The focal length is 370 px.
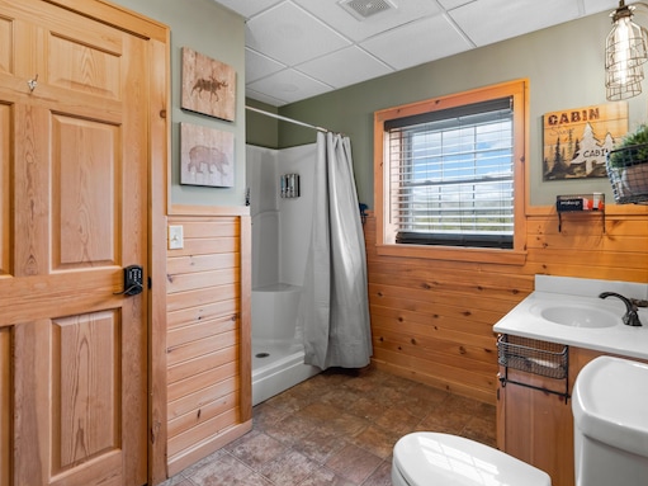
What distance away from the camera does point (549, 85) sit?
2160 mm

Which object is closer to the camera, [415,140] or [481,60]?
[481,60]

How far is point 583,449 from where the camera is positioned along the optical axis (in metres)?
0.89

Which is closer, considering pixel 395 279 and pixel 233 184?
pixel 233 184

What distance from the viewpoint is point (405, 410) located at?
7.82ft

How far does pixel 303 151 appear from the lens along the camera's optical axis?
3.34 metres

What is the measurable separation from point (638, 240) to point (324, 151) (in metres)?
2.08

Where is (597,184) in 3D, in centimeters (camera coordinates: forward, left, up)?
(201, -156, 33)

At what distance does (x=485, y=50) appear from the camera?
240 cm

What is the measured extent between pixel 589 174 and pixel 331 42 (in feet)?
5.79

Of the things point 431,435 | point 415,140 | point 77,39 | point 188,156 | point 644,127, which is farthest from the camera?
point 415,140

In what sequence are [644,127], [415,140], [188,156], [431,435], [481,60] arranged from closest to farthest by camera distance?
[644,127] → [431,435] → [188,156] → [481,60] → [415,140]

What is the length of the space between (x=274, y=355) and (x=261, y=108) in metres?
2.25

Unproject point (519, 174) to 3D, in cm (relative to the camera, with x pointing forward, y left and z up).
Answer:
(227, -124, 43)

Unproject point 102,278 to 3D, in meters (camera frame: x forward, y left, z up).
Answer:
(1.64, 0.94, -0.15)

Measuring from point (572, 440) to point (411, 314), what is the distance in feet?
4.85

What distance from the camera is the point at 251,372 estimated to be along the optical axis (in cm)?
235

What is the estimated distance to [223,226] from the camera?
205 cm

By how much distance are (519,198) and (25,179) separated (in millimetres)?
2503

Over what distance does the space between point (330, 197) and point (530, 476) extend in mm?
2165

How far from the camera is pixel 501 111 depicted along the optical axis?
2377mm

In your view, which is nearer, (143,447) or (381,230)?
(143,447)

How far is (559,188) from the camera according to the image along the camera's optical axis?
7.00 ft
